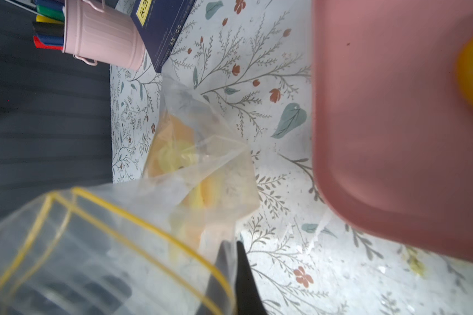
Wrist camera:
- Is the pink tray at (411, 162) on the left or right of the gripper as seen in the photo?
= right
- What forward distance along the tool axis separates the fingertips from the pink tray? Answer in mm. Leave out the unit.
= 21
- Homework: in the wrist camera image, how far above or below the gripper axis is the pink tray? Answer in mm. Leave out the unit. Count down as positive.
= -38
